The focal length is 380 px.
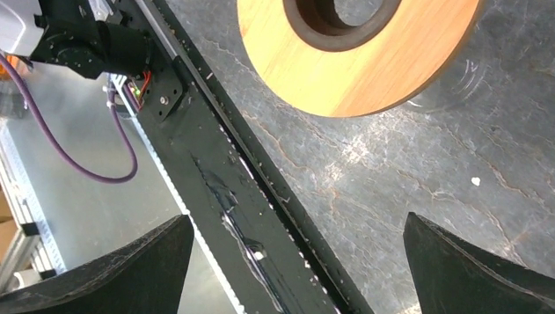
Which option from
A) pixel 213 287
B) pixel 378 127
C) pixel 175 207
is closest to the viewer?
pixel 378 127

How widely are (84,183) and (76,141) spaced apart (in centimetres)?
7.4

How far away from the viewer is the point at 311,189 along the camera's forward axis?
39.0cm

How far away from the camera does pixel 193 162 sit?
1.610 ft

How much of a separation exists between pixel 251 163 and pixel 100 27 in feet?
0.813

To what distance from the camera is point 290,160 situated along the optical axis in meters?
0.405

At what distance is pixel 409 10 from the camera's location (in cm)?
15.4

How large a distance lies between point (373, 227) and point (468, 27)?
237 millimetres

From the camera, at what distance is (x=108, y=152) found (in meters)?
0.608

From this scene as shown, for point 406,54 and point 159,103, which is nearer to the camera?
point 406,54

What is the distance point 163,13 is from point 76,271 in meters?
0.492

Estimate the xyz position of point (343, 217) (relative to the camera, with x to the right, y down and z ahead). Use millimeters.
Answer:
(65, 60, 368)

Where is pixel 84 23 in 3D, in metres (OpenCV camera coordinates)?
(-0.212, -0.147, 0.441)

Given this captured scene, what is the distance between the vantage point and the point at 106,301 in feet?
0.279

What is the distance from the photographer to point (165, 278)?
0.121 meters

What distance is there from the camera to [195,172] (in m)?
0.488

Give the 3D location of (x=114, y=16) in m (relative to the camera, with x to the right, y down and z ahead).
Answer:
(-0.230, -0.199, 0.563)

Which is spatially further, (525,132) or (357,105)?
(525,132)

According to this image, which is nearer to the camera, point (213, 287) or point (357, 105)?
point (357, 105)

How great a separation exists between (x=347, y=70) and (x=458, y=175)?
18.4cm

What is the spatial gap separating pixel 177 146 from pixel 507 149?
15.12 inches

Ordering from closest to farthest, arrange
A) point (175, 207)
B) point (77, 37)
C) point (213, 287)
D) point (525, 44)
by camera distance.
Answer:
point (525, 44), point (77, 37), point (213, 287), point (175, 207)

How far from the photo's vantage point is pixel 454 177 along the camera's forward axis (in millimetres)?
305
